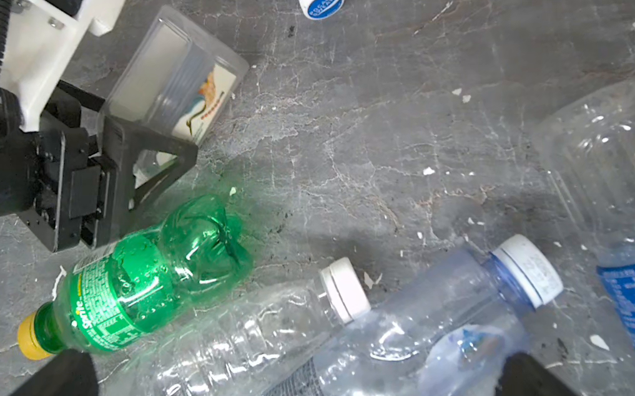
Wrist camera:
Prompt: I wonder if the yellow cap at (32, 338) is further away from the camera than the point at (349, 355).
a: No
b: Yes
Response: b

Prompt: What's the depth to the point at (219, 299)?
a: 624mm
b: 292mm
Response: b

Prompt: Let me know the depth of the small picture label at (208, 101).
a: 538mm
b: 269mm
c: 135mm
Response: b

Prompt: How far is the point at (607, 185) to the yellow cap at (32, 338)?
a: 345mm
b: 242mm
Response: a

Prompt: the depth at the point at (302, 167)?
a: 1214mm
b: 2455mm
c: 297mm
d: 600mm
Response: c

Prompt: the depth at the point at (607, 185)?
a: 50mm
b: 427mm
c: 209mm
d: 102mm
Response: c

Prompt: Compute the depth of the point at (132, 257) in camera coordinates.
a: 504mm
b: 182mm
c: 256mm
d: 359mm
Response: c

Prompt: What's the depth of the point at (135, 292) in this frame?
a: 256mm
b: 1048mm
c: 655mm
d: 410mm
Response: a

